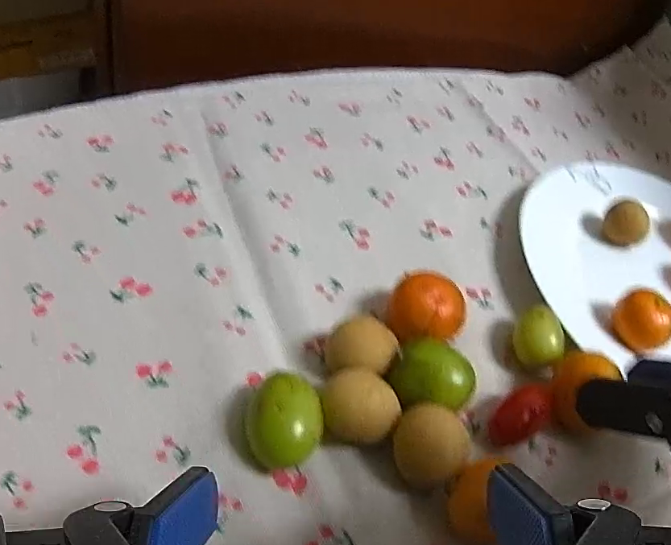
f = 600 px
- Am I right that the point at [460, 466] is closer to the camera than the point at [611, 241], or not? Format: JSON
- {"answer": true}
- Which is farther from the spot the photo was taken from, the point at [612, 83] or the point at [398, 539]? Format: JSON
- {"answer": "point at [612, 83]"}
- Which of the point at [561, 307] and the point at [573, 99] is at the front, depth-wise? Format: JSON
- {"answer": "point at [561, 307]"}
